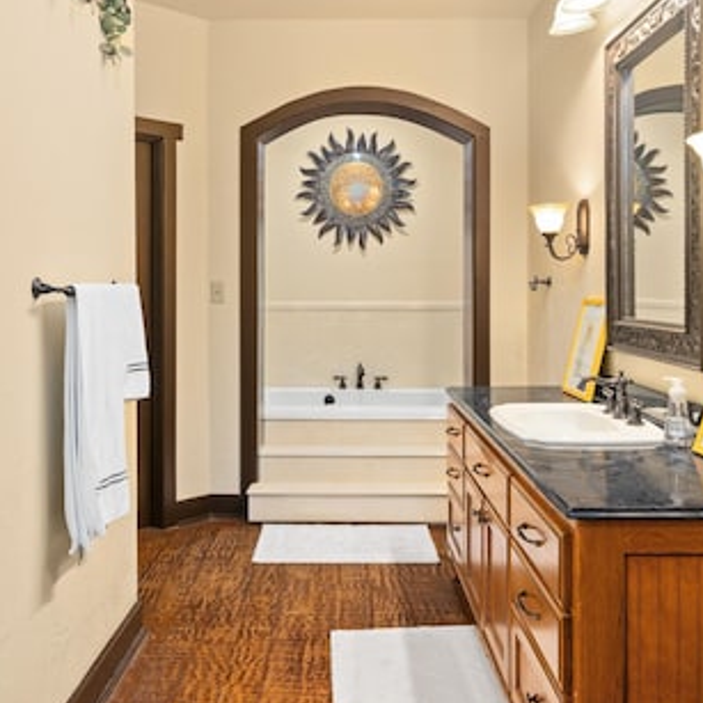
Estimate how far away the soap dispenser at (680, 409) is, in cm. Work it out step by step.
Opposite edges: (681, 379), (676, 446)
Real size ~ 18.1 cm
Size in the image = sqrt((681 - 676)**2 + (446 - 379)**2) = 67 px
Focal length ~ 740 px
Distance from the camera = focal length * real size / size in the image = 740 * 18.1 / 67 = 199.9 cm
